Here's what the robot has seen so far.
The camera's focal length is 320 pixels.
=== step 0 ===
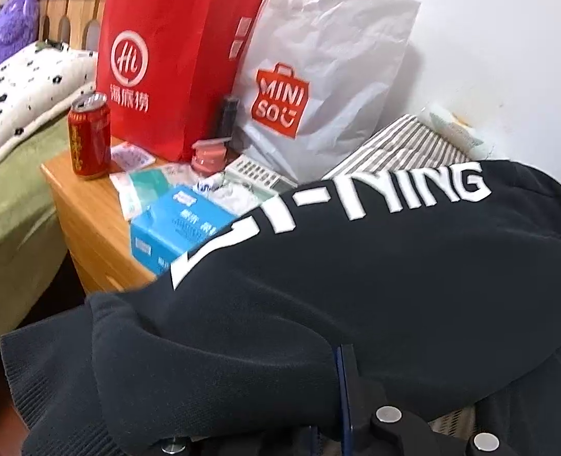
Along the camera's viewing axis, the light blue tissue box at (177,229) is 311mm out.
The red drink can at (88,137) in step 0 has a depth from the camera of 366mm.
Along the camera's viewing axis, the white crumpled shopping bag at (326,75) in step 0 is 382mm out.
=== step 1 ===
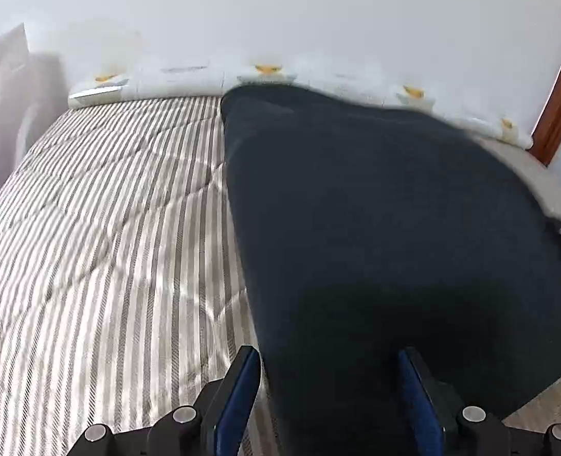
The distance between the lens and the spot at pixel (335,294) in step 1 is 128mm.
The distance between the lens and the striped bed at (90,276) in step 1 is 185mm.
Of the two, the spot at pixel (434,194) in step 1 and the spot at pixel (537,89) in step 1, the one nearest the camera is the spot at pixel (434,194) in step 1.
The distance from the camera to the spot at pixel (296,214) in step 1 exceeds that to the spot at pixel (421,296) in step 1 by 30mm.
